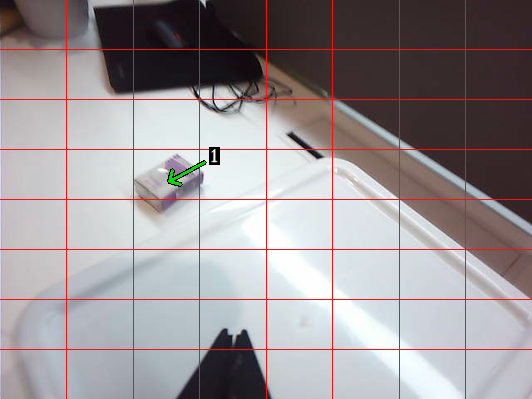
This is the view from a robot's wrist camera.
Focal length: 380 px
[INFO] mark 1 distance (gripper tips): 418 mm
